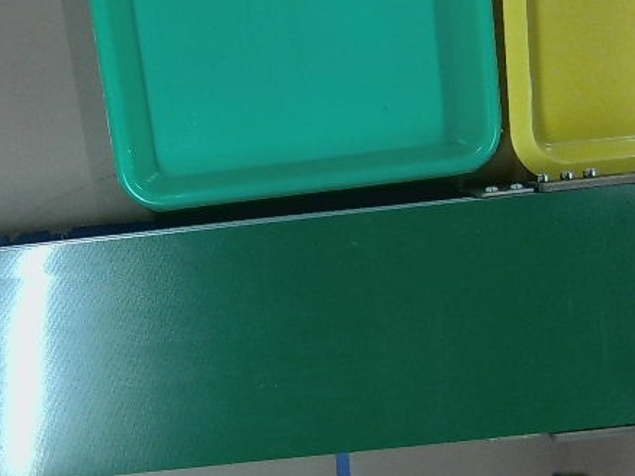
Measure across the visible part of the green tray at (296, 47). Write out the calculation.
True span ≈ 25.1 cm
Edge pixels: (99, 57), (492, 25)
Span in the image = √((492 - 99)² + (57 - 25)²) = 394 px
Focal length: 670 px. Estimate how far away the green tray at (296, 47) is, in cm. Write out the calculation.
Depth = focal length × true span / span in the image = 670 × 25.1 / 394 = 42.7 cm
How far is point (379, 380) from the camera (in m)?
0.416
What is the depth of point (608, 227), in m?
0.401
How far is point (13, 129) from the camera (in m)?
0.465
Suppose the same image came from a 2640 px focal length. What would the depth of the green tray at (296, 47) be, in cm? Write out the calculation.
Depth = focal length × true span / span in the image = 2640 × 25.1 / 394 = 168.2 cm
